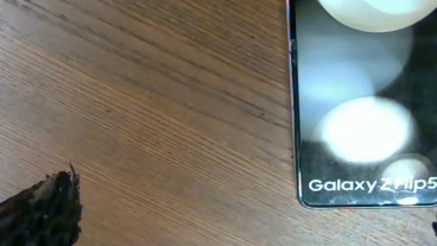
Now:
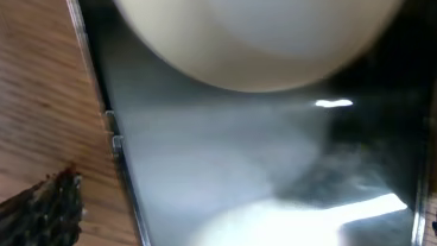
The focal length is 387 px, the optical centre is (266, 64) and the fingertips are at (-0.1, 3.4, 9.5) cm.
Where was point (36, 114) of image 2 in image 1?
[245, 41]
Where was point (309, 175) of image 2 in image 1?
[394, 85]
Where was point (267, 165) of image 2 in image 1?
[373, 75]
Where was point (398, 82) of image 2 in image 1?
out of view
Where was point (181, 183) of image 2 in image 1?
[323, 82]
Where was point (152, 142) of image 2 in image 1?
[312, 55]
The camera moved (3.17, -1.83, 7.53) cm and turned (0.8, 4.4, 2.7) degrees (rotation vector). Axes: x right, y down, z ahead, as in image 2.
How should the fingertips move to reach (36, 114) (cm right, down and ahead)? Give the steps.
In image 1: (245, 41)
Lens distortion: small
Corrected for the turn = (245, 41) rotated by (-0.8, -4.4, -2.7) degrees = (214, 48)
Parallax in x = 214 - 36 = 178 px
Pixels from centre = 214 - 266 = -52 px
Depth = (focal length · move right - pixels from centre · move ahead) / parallax = (387 · 3.17 - (-52) · 7.53) / 178 = (1226.79 - (-391.56)) / 178 = 1618.35 / 178 = 9.1 cm
Right of the camera = (x - centre x) · depth / focal length = (36 - 266) · 9.1 / 387 = -5.4 cm
Down from the camera = (y - centre y) · depth / focal length = (114 - 64) · 9.1 / 387 = 1.2 cm
Offset = (right, down, depth) - fingertips = (-5.4, 1.2, 9.1) - (-0.1, 3.4, 9.5) = (-5.3, -2.2, -0.4) cm
Between the fingers? no
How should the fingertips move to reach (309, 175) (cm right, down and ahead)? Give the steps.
In image 1: (394, 85)
Lens distortion: small
Corrected for the turn = (394, 85) rotated by (-0.8, -4.4, -2.7) degrees = (363, 85)
Parallax in y = 85 - 175 = -90 px
Pixels from centre = 85 - 64 = 21 px
Depth = (focal length · move down - pixels from centre · move ahead) / parallax = (387 · (-1.83) - 21 · 7.53) / (-90) = (-708.21 - 158.13) / (-90) = -866.34 / (-90) = 9.6 cm
Right of the camera = (x - centre x) · depth / focal length = (309 - 266) · 9.6 / 387 = 1.1 cm
Down from the camera = (y - centre y) · depth / focal length = (175 - 64) · 9.6 / 387 = 2.8 cm
Offset = (right, down, depth) - fingertips = (1.1, 2.8, 9.6) - (-0.1, 3.4, 9.5) = (1.2, -0.6, 0.1) cm
Between the fingers? yes
